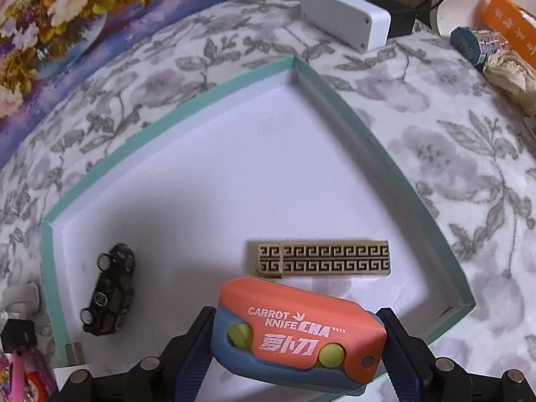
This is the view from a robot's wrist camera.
Q: The car should sit in the middle of the final image. Trimming is not allowed, only adding canvas: which side, left or right?
A: left
Q: To push the car toward the gold lighter, which side of the car does my hand go on, left or right, from the camera's view?
A: left
